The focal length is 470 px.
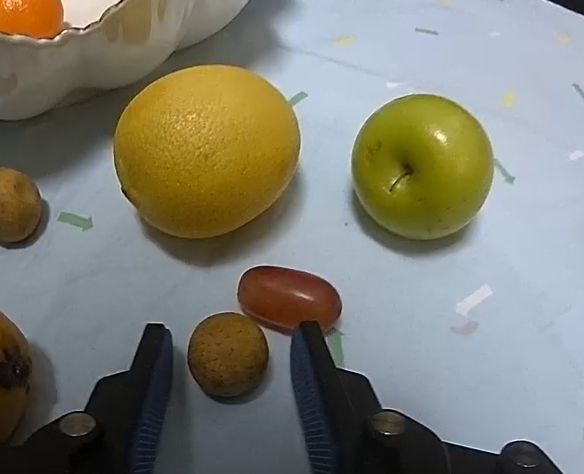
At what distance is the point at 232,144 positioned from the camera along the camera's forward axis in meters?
0.124

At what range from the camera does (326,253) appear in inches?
6.02

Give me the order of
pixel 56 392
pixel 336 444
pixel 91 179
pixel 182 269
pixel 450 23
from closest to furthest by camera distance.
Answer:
pixel 336 444, pixel 56 392, pixel 182 269, pixel 91 179, pixel 450 23

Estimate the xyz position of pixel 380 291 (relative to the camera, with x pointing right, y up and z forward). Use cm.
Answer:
(2.8, -1.7, 14.5)

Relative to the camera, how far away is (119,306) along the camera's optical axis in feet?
0.445

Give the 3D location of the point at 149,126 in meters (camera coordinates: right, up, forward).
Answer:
(-0.040, 0.031, 0.124)

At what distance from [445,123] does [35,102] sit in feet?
0.478

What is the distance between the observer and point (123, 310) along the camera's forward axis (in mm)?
135

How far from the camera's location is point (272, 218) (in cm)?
16.1

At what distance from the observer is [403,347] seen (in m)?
0.134

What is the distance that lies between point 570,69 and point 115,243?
0.917 ft

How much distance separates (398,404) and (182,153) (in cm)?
9.1

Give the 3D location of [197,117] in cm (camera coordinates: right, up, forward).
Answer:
(-2.6, 3.3, 12.3)

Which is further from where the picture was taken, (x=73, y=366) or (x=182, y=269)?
(x=182, y=269)

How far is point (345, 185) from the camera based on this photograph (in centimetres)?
17.3

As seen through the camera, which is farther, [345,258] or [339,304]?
[345,258]

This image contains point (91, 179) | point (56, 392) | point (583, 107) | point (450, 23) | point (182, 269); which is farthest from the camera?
point (450, 23)

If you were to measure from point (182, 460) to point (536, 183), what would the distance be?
0.170 m

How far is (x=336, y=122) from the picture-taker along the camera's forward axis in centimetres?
19.4

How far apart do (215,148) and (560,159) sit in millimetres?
162

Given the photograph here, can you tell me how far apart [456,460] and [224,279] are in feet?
0.298

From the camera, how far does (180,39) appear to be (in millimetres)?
184

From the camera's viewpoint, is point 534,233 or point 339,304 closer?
point 339,304
